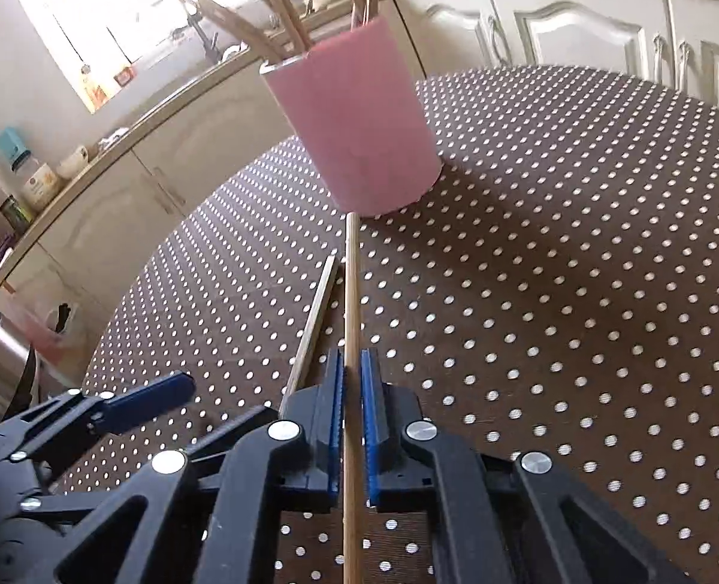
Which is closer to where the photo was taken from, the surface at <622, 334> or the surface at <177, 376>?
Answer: That's the surface at <622, 334>.
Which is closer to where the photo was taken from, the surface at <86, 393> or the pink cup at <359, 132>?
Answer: That's the pink cup at <359, 132>.
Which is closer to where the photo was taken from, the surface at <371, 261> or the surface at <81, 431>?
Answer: That's the surface at <81, 431>.
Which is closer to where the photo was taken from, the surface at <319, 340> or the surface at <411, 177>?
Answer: That's the surface at <319, 340>.
